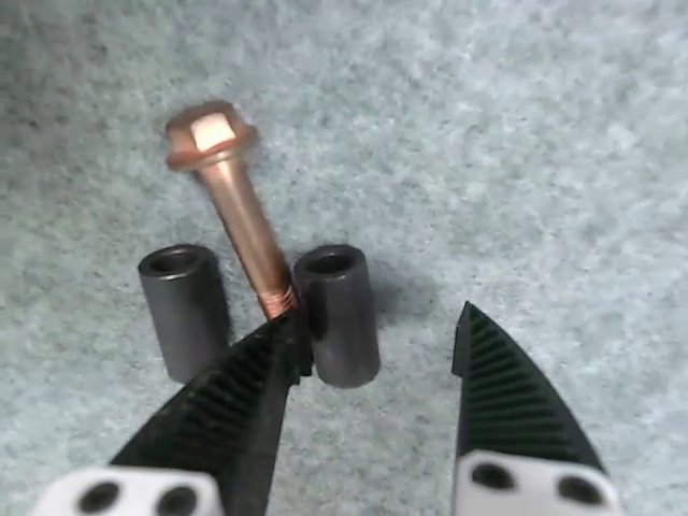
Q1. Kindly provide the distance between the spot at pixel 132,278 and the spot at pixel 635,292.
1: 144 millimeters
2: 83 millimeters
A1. 1: 144 millimeters

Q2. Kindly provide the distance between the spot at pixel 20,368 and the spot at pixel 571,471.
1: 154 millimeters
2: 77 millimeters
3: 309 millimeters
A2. 1: 154 millimeters

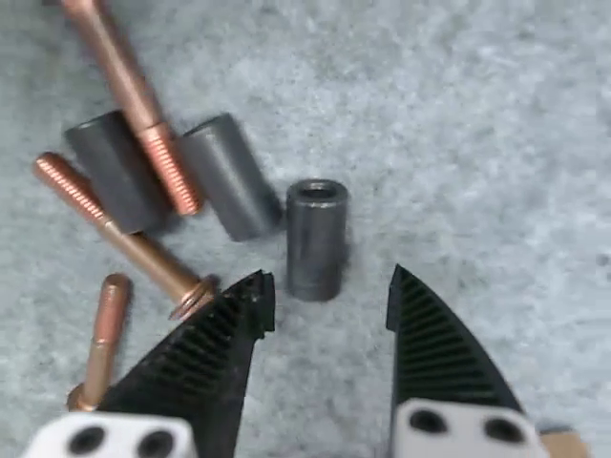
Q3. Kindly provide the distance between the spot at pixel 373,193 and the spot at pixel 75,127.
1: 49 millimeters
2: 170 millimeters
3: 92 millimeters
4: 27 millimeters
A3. 3: 92 millimeters

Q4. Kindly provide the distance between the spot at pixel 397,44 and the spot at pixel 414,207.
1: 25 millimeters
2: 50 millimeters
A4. 2: 50 millimeters

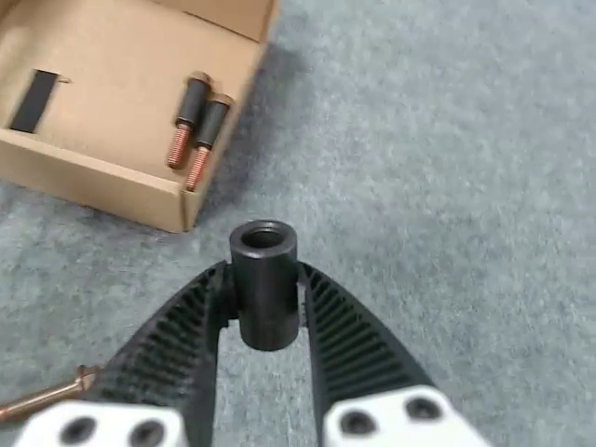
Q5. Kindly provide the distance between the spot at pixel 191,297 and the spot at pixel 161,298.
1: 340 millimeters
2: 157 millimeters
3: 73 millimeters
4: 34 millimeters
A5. 2: 157 millimeters

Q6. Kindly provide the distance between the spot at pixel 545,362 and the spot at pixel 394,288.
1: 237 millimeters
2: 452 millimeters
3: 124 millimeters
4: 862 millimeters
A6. 3: 124 millimeters

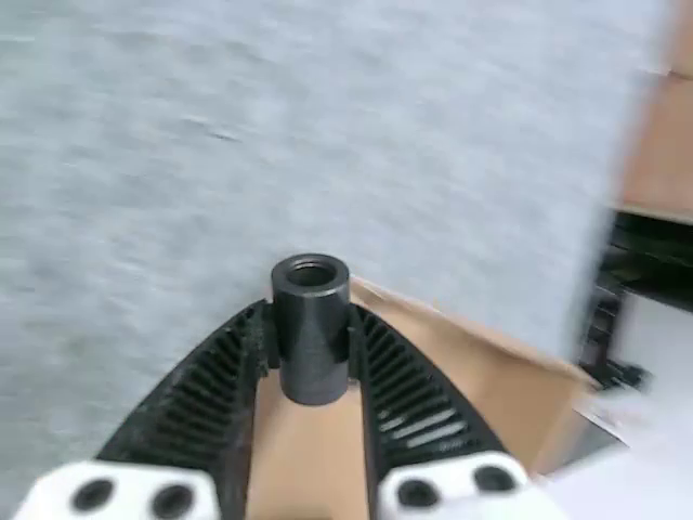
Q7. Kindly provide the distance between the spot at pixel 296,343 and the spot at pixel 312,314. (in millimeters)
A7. 11 millimeters.

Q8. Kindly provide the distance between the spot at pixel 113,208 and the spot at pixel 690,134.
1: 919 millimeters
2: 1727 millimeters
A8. 1: 919 millimeters

